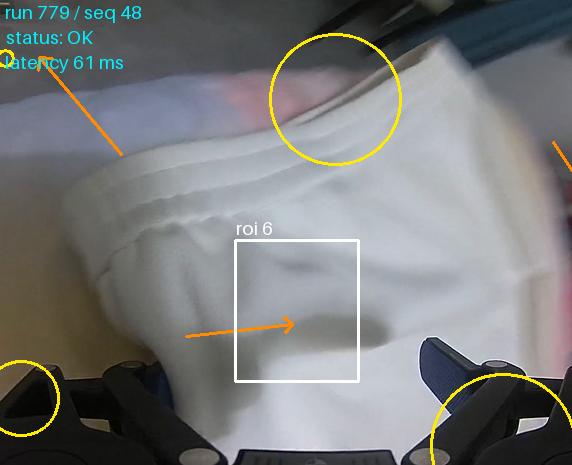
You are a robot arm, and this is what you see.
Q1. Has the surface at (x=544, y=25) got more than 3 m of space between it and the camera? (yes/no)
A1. No

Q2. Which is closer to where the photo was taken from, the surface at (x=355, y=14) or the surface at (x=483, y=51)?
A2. The surface at (x=355, y=14)

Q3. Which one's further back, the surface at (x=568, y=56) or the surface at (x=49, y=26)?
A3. The surface at (x=568, y=56)

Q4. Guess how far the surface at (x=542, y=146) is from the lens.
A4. Approximately 1.54 m

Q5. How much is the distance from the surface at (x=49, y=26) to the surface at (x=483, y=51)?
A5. Approximately 1.72 m

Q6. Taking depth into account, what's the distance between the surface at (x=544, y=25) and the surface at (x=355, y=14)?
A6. Approximately 0.94 m

